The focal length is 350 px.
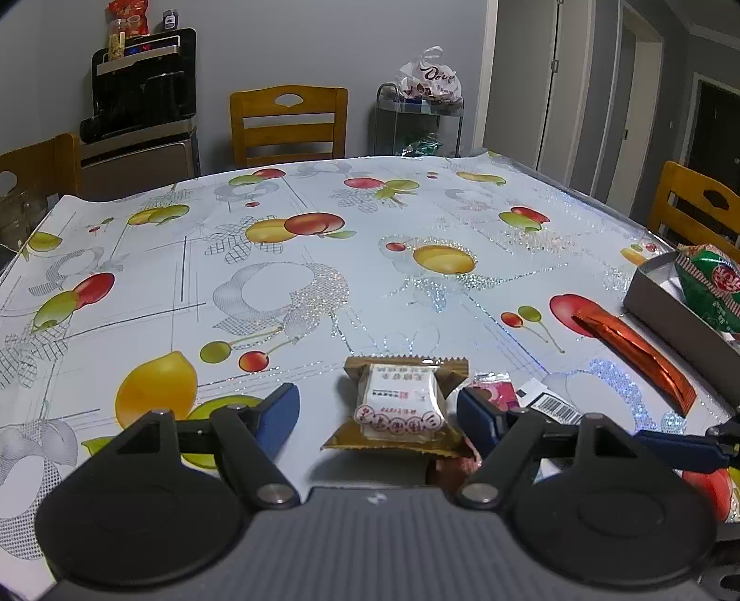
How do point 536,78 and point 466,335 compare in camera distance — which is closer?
point 466,335

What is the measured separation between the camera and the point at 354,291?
0.254 m

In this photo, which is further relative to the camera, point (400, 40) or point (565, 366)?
point (400, 40)

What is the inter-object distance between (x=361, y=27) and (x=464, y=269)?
4.546 ft

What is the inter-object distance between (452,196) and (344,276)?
259 mm

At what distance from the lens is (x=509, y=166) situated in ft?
1.993

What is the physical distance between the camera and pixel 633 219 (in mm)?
2694

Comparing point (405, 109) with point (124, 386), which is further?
point (405, 109)

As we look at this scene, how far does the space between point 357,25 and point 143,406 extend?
5.003ft

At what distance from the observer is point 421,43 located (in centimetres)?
123.7

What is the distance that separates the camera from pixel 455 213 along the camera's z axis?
398 millimetres

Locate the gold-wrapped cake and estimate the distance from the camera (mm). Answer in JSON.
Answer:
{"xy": [399, 403], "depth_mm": 127}

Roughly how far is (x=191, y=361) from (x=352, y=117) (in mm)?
1418

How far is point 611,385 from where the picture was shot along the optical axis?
18.0 centimetres

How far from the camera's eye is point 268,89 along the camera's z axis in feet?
3.407

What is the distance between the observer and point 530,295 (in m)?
0.262

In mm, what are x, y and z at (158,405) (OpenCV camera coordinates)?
(-115, 56, 157)

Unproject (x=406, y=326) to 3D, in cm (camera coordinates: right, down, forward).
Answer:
(2.3, 1.7, 22.4)
